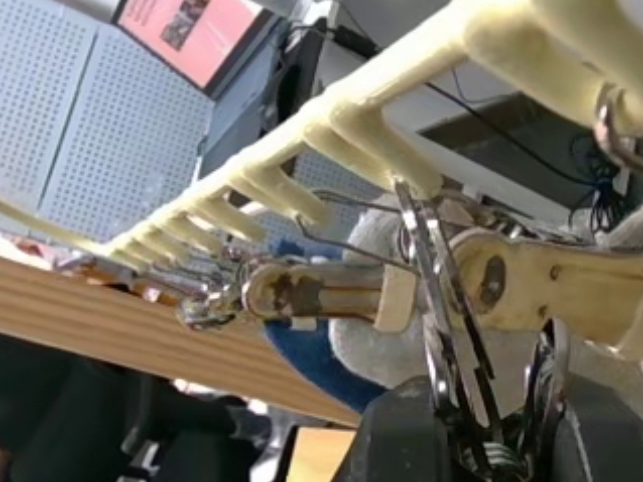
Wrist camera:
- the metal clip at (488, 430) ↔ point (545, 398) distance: 0.009 m
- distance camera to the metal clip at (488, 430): 0.088 m
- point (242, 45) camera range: 1.415 m
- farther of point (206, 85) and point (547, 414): Point (206, 85)
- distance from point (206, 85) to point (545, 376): 1.501 m
